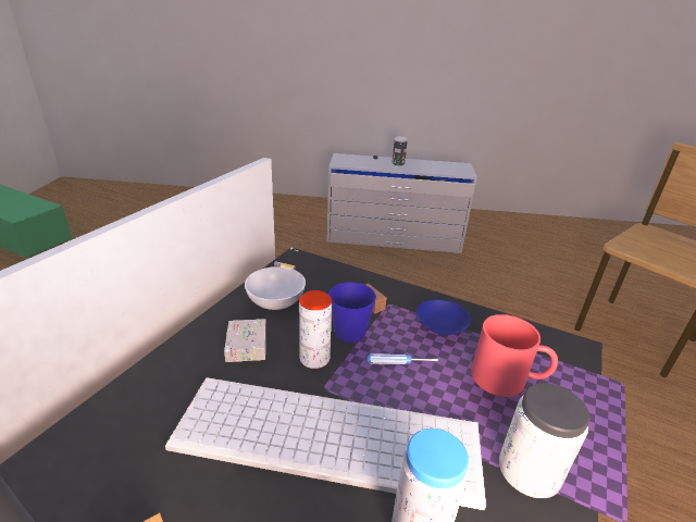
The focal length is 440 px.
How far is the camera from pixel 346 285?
2.789 feet

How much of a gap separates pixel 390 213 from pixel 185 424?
208.7cm

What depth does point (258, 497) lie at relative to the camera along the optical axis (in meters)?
0.571

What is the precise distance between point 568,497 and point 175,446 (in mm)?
534

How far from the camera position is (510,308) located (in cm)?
227.7

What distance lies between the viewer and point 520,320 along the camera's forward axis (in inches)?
29.61

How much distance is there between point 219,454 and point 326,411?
16.2 centimetres

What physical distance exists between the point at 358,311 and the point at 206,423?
301 mm

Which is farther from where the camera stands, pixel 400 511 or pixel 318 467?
pixel 318 467

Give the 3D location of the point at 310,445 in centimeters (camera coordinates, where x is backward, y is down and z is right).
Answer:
(-62.3, 25.8, -5.3)

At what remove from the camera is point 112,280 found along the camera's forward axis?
74.5 centimetres

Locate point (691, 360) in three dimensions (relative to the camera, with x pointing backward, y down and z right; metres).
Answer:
(-2.000, 0.448, 1.543)

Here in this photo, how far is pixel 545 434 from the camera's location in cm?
53.2

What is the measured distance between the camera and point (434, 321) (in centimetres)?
89.3

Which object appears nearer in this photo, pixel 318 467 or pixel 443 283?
pixel 318 467

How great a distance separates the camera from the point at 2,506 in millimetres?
169

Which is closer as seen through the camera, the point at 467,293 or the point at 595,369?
the point at 595,369
